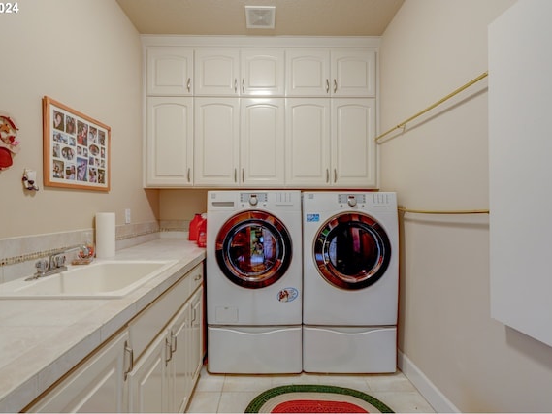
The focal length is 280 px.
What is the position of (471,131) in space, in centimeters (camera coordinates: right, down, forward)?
(97, -37, 134)

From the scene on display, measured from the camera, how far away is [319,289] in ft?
6.55

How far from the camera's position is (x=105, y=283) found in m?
1.61

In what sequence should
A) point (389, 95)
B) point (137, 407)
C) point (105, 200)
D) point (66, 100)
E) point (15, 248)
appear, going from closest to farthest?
1. point (137, 407)
2. point (15, 248)
3. point (66, 100)
4. point (105, 200)
5. point (389, 95)

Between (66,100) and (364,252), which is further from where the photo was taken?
(364,252)

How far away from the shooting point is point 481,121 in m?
1.28

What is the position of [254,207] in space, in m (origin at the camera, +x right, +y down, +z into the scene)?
(-0.15, 0.00, 2.00)

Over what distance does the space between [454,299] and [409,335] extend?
63cm

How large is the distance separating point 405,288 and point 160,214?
2375 mm

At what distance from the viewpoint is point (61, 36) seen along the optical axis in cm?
154

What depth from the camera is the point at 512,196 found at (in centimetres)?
103

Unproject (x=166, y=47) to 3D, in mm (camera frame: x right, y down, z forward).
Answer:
(-983, -1433, 2532)

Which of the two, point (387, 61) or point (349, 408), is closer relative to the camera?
point (349, 408)

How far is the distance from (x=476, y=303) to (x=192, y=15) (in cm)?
276

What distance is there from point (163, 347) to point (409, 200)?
1.76 m

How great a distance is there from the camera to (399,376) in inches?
78.3

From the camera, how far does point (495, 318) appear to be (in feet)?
3.68

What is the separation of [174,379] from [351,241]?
1353mm

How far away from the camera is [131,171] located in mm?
2350

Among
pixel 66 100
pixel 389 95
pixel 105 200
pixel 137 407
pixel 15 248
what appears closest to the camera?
pixel 137 407

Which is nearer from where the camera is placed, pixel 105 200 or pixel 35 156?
pixel 35 156

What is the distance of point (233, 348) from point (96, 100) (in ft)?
6.34

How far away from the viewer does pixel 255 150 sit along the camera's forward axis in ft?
8.27
